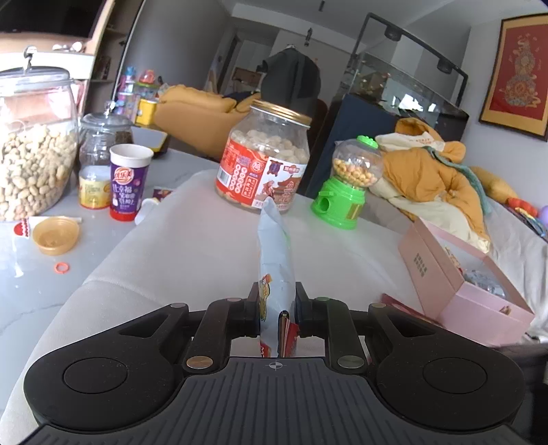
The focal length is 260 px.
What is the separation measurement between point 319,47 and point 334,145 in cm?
376.0

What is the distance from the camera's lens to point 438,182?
0.99 m

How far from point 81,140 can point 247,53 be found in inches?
225.66

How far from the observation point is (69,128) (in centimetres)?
37.4

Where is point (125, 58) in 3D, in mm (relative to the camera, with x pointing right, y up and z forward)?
(-1571, 1770, 1922)

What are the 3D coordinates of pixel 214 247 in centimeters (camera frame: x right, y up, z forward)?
(-5.8, -2.0, 24.2)

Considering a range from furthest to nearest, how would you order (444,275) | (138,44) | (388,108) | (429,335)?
(138,44)
(388,108)
(444,275)
(429,335)

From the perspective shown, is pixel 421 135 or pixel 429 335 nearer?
pixel 429 335

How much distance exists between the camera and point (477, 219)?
863 mm

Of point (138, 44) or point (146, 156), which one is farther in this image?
point (138, 44)

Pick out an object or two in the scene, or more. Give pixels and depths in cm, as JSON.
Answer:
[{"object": "pink box", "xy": [432, 270], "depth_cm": 28.3}, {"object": "white snack packet", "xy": [274, 253], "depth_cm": 11.8}, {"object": "gold lid", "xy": [55, 236], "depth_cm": 29.5}, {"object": "labelled peanut jar", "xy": [264, 161], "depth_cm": 31.1}, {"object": "purple cup", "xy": [128, 181], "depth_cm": 38.0}, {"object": "green candy dispenser", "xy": [349, 185], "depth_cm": 39.4}]

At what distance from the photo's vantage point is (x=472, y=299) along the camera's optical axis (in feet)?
0.71

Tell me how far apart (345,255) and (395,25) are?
6.568 feet

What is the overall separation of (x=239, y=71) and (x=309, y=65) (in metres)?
4.35

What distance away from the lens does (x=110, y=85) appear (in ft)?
5.80

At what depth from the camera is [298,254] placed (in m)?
0.28

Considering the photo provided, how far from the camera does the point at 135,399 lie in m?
0.04

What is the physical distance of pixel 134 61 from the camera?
2125 millimetres
